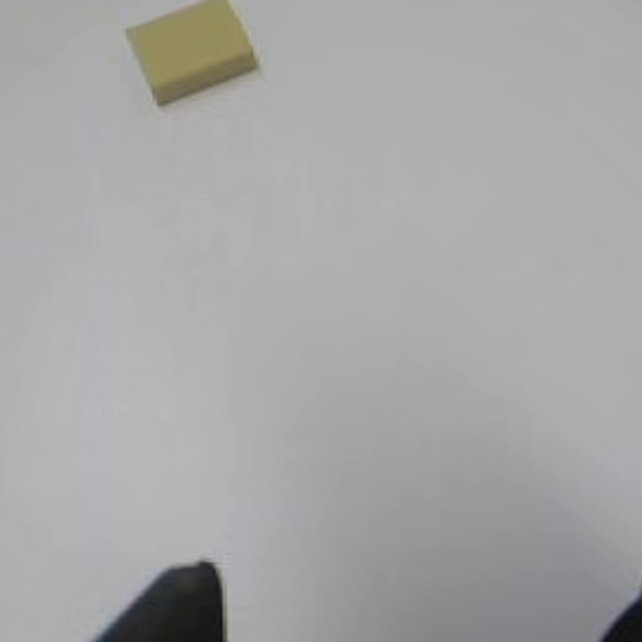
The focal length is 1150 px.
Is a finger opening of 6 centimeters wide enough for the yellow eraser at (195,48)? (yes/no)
yes
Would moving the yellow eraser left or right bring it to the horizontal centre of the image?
right
